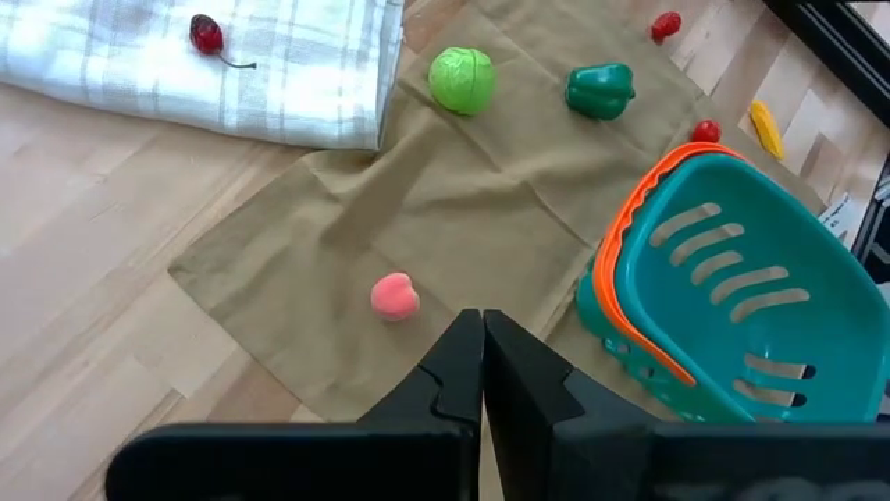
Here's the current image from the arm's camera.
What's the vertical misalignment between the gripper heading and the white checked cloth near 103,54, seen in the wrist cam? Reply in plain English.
0.077m up in the wrist view.
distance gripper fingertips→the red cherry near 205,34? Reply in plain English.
Approximately 0.293m.
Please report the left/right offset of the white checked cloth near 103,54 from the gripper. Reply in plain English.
Close to 0.224m left.
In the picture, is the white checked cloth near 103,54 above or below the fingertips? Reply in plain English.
In the picture, the white checked cloth near 103,54 is above the fingertips.
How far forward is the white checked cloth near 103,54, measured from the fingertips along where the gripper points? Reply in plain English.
About 0.203m along the axis.
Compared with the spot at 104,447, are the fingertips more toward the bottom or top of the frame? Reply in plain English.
The fingertips are nearer the top of the frame than the spot at 104,447.
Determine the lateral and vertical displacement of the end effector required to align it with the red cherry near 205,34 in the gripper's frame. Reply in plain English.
You'd move 0.168m left and 0.091m up.
